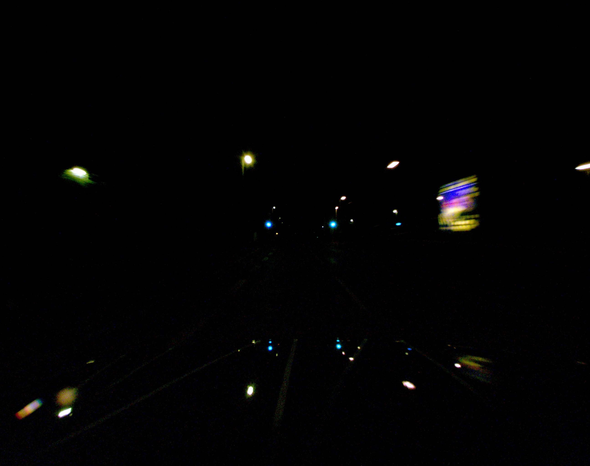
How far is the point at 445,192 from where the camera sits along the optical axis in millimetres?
6735

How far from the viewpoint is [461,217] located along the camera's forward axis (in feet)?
20.0

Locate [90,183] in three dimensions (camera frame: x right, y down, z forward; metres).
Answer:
(-16.94, -4.27, 17.06)

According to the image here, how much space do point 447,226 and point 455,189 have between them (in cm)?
119

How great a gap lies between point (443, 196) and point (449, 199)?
347 mm

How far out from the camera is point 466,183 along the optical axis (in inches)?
232

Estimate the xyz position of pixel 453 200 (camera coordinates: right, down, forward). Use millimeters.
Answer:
(4875, -1079, 6441)

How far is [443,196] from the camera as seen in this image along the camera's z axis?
22.2 feet

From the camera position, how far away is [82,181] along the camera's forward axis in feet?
53.9

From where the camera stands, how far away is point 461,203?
609 centimetres

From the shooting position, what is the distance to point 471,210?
18.7 feet

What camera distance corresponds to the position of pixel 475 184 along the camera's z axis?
556cm

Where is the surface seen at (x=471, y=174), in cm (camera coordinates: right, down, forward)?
(482, -166, 570)

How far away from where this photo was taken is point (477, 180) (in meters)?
5.55

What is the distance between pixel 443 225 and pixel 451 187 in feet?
4.06
